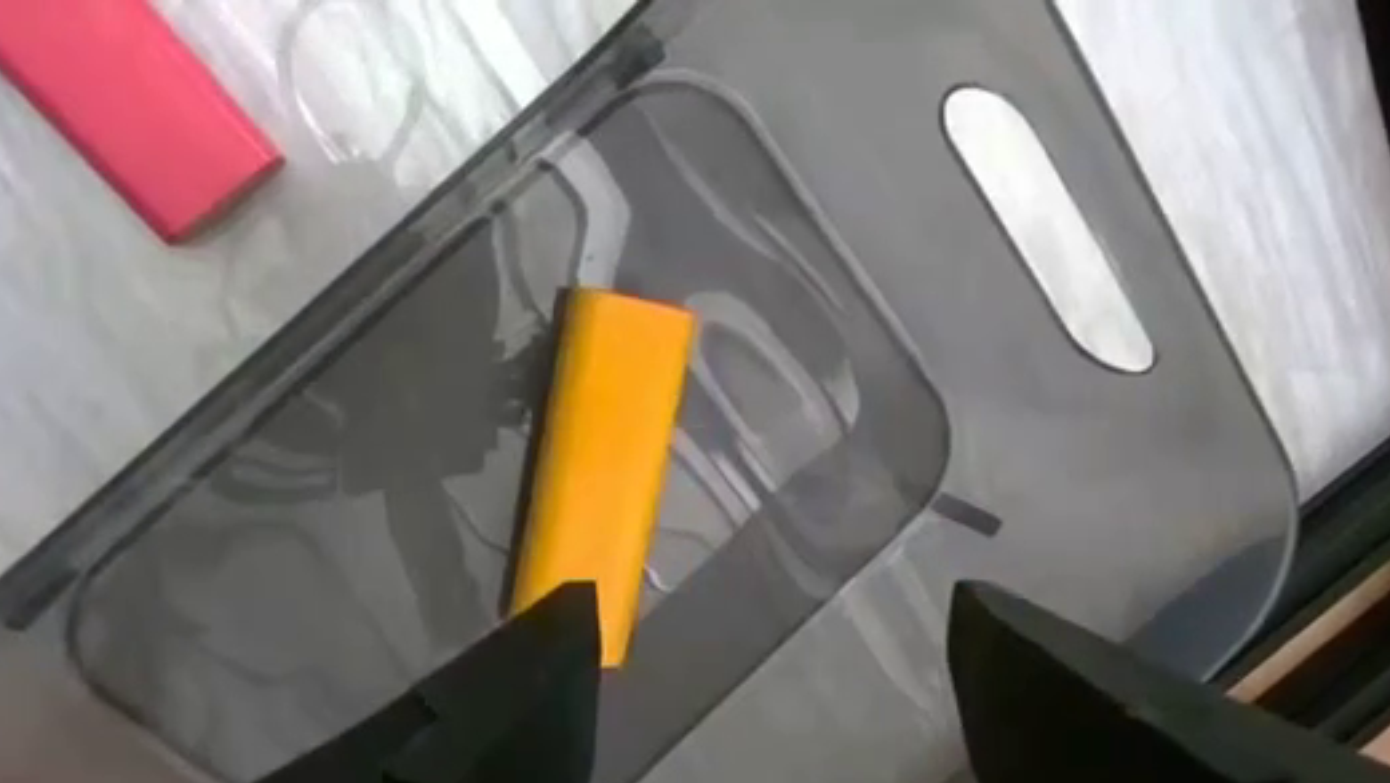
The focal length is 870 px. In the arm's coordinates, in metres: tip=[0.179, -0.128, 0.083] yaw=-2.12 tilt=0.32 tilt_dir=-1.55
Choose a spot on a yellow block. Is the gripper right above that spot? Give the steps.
Yellow block: at (597, 463)
Going straight down, the gripper lands at: (638, 508)
Error right in the image ≈ -0.008 m
Error up in the image ≈ 0.010 m
Image right, in the arm's axes = (cos(yaw), sin(yaw)) = (cos(-2.12), sin(-2.12)) = (-0.522, -0.853)
Image up, in the arm's axes = (-sin(yaw), cos(yaw)) = (0.853, -0.522)
Move = error right × image right + error up × image up = -0.008 × (-0.522, -0.853) + 0.010 × (0.853, -0.522) = (0.013, 0.002) m
Goal = tip + move = (0.179, -0.128) + (0.013, 0.002) = (0.192, -0.126) m
Length of the move = √(0.013² + 0.002²) = 0.013 m
Lined up (within 0.02 m)? 0.013 < 0.02, so yes
